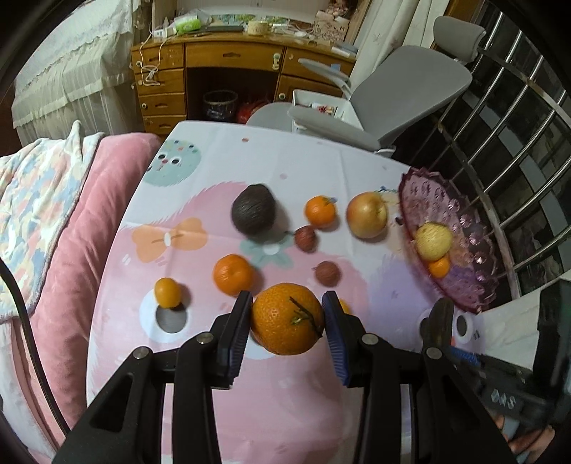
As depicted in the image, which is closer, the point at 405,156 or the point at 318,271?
the point at 318,271

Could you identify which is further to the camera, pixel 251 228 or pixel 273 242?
pixel 273 242

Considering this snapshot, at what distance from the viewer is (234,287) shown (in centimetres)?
22.7

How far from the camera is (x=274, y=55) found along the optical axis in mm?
757

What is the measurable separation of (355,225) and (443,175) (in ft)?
1.927

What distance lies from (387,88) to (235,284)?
0.769 meters

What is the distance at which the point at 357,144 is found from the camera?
43.9 cm

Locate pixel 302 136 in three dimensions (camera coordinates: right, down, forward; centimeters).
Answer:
(3.7, -21.5, 41.4)

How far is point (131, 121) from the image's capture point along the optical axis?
39.47 inches

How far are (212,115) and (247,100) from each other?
280 millimetres

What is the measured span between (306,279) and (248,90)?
151.3 cm

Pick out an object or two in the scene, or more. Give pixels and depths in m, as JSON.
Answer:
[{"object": "cloth", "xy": [214, 164], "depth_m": 0.338}]

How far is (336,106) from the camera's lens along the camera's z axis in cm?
78.5

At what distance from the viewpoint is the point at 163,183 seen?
0.998 ft

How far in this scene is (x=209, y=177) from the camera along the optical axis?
0.323 metres

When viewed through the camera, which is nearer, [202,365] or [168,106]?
[202,365]

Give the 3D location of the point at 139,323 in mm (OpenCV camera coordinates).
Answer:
(-173, 97, 209)

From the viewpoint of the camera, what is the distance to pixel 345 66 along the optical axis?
2.541ft
